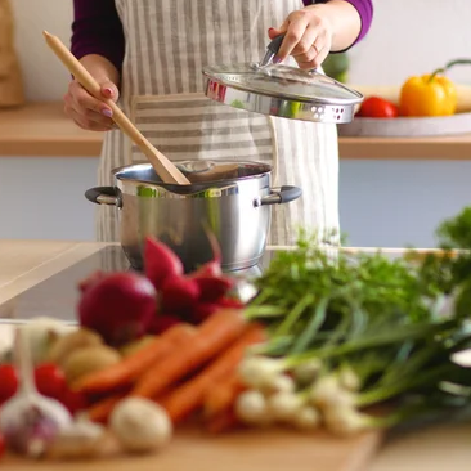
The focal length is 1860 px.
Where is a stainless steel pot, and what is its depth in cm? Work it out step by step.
Pixel: (196, 210)
Edge pixels: (85, 194), (299, 197)
Apparent span = sqrt((299 - 85)**2 + (197 - 194)**2) = 214 px
True span ~ 27.9 cm
Depth = focal length * true span / apparent span = 1860 * 27.9 / 214 = 242.5 cm
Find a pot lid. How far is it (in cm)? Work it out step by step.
Pixel: (279, 81)
Edge pixels: (203, 70), (362, 95)
Apparent span = sqrt((362 - 203)**2 + (95 - 70)**2) = 161 px
True span ~ 21.4 cm
Depth = focal length * true span / apparent span = 1860 * 21.4 / 161 = 247.2 cm
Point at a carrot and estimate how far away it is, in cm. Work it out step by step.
Pixel: (135, 362)
Edge pixels: (77, 390), (194, 328)
Apparent span = sqrt((194 - 77)**2 + (390 - 328)**2) = 132 px
True span ~ 13.3 cm
Depth = focal length * true span / apparent span = 1860 * 13.3 / 132 = 187.4 cm
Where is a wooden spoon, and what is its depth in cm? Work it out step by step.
Pixel: (117, 115)
Edge pixels: (44, 31), (180, 184)
Apparent span = sqrt((180 - 44)**2 + (184 - 31)**2) = 205 px
True span ~ 27.5 cm
Depth = focal length * true span / apparent span = 1860 * 27.5 / 205 = 249.5 cm
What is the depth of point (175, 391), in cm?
186.7
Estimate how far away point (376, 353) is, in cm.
190.7
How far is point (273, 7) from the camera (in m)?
2.95
